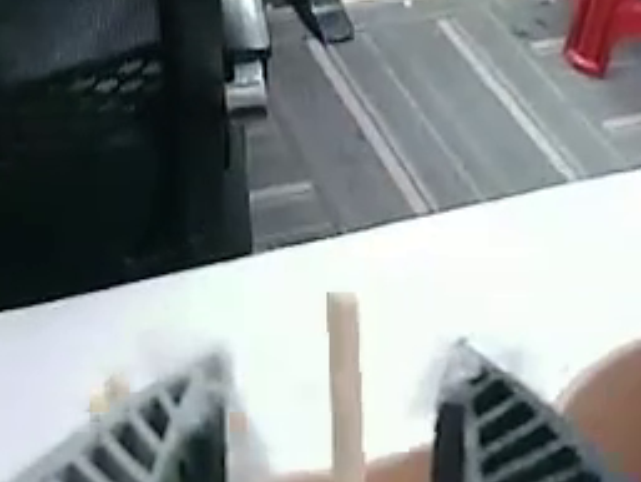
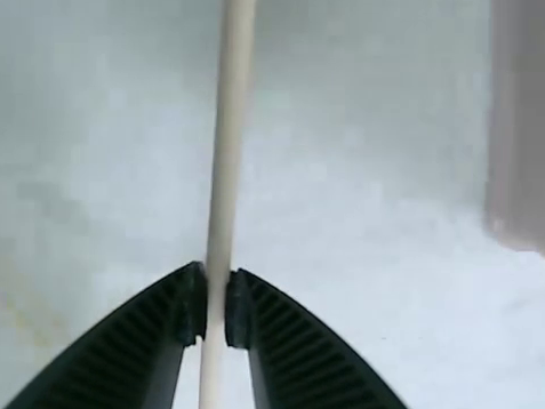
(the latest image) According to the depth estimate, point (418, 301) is 0.22 meters from the camera.
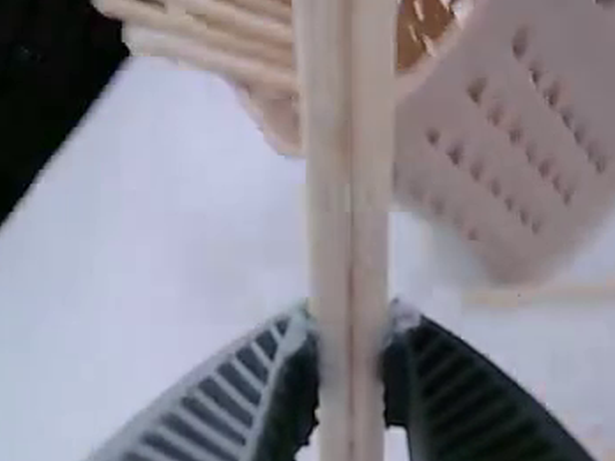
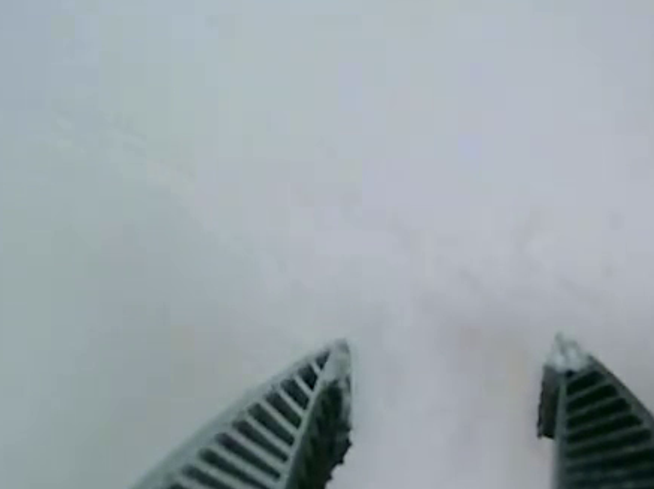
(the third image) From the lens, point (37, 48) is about 0.66 meters away.
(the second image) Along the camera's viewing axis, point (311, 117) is 0.19 meters out.
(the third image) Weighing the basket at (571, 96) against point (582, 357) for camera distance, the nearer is the basket at (571, 96).
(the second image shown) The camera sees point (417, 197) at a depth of 0.20 meters.
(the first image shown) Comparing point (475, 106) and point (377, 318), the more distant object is point (475, 106).
